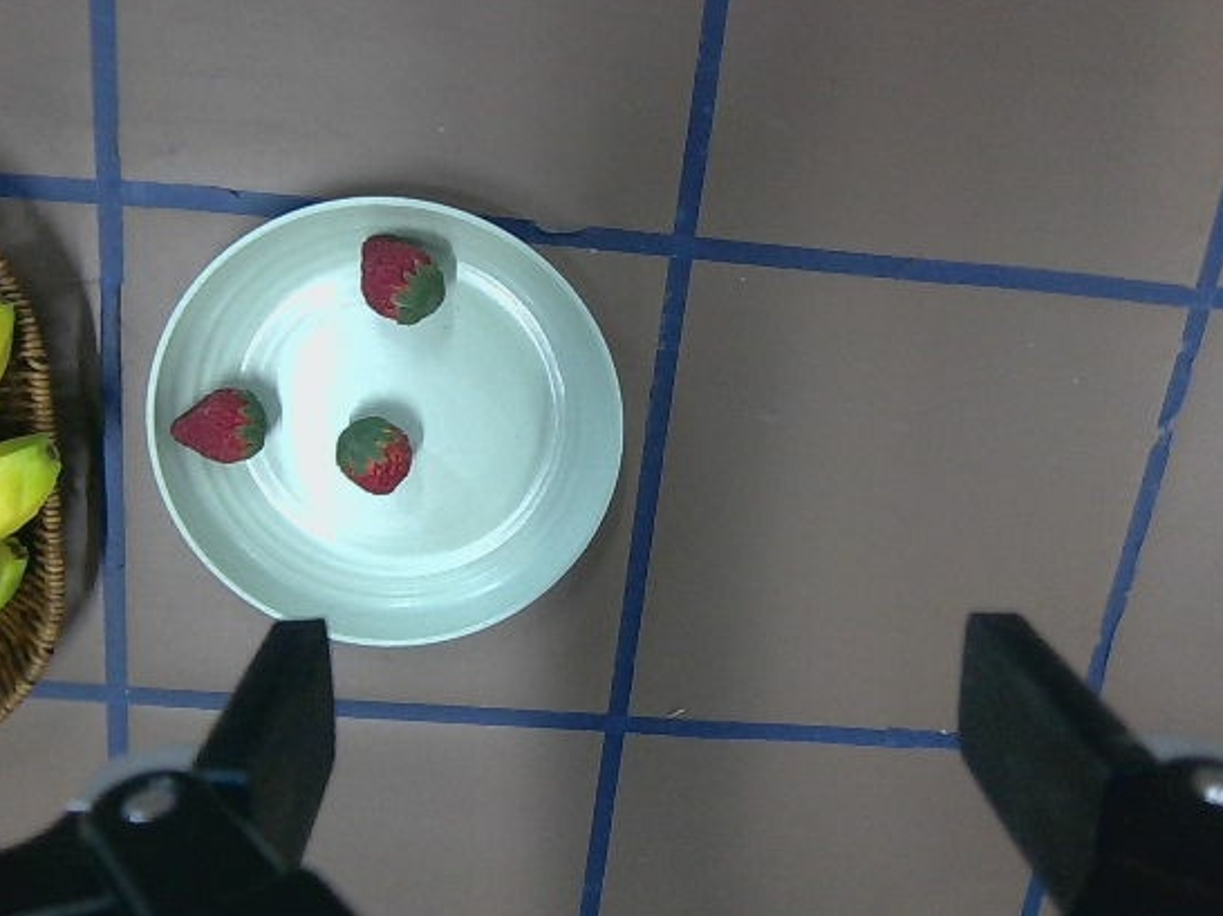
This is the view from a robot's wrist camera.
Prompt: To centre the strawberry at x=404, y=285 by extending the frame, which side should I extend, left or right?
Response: Left.

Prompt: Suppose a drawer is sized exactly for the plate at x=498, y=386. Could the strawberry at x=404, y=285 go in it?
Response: Yes.

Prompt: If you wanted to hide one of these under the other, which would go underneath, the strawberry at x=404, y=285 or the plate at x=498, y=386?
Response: The strawberry.

